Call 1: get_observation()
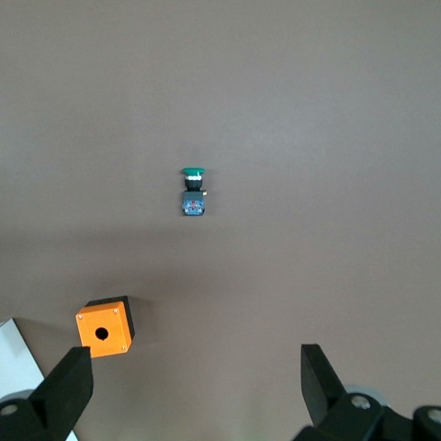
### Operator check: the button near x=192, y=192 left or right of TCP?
left

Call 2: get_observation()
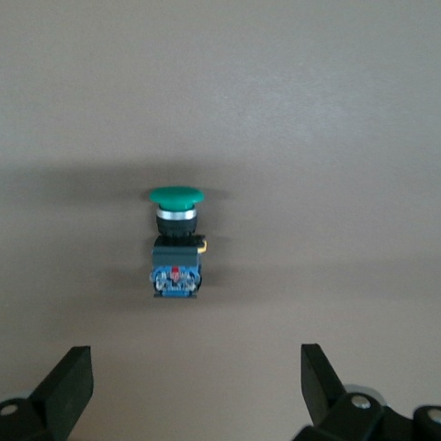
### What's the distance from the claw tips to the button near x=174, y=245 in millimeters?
106

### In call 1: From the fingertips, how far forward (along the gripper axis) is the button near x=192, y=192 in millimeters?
432

